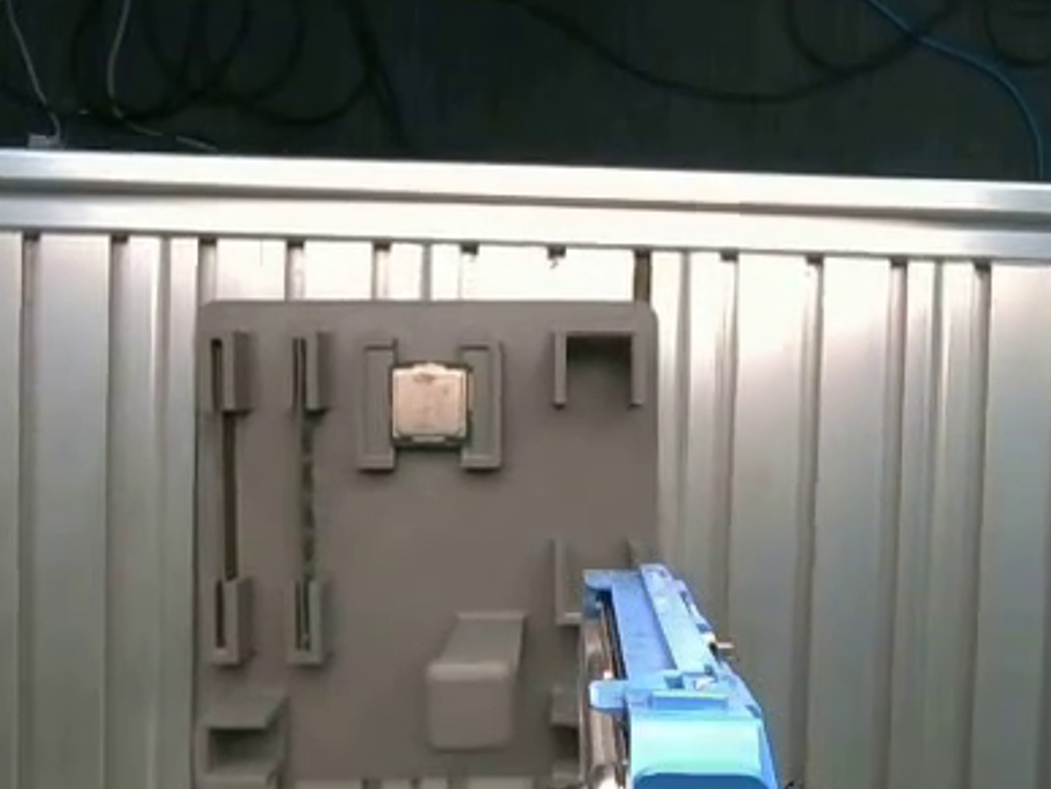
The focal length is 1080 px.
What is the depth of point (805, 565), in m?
0.500
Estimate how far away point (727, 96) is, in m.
1.308
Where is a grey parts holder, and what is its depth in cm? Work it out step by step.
Pixel: (421, 467)
Edge pixels: (426, 305), (426, 776)
Size in pixels = 776 − 305 = 471 px
Real size ≈ 21.5 cm
Depth = focal length × real size / size in pixels = 1080 × 21.5 / 471 = 49.3 cm
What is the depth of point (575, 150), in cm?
130.5
